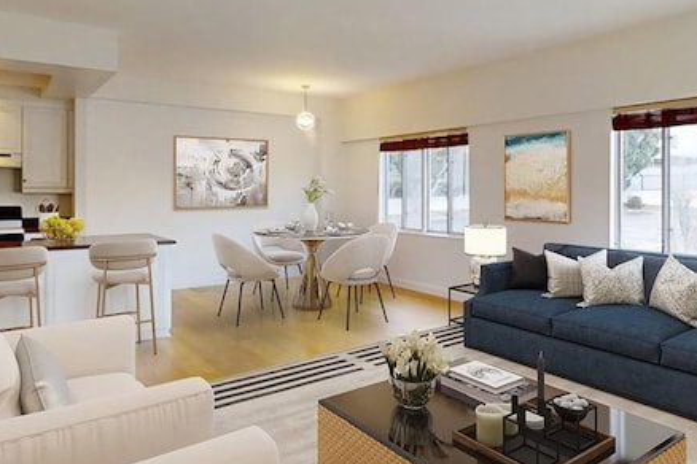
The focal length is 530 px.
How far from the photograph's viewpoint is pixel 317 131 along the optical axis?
773 cm

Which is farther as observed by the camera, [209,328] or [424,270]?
[424,270]

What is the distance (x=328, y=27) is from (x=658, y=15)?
8.51 feet

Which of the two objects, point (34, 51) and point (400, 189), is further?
point (400, 189)

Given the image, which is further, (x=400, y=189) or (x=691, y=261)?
(x=400, y=189)

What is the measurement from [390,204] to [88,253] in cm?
402

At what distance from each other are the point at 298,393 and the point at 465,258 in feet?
10.6

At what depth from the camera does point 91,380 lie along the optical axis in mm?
2404

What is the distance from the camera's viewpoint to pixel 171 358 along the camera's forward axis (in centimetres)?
413

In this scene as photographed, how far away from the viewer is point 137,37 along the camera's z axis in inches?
181

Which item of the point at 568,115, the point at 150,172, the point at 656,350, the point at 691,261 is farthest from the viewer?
the point at 150,172

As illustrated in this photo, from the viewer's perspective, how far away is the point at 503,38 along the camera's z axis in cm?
461

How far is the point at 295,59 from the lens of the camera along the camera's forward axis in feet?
17.7

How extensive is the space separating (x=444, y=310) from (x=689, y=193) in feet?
8.43

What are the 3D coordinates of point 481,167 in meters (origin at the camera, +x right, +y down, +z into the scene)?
(1.49, -0.73, 5.84)

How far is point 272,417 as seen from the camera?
3.10 m

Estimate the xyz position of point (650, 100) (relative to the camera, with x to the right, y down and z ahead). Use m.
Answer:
(2.49, -1.09, 4.27)

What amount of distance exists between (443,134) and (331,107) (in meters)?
2.08

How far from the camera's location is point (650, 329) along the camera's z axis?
10.7ft

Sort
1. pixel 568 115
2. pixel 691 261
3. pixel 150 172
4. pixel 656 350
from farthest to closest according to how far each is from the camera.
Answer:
1. pixel 150 172
2. pixel 568 115
3. pixel 691 261
4. pixel 656 350

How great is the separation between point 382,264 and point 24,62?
11.7 feet

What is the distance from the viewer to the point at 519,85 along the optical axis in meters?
5.29

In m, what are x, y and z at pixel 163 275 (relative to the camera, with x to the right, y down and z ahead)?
(-1.63, 0.38, 4.67)
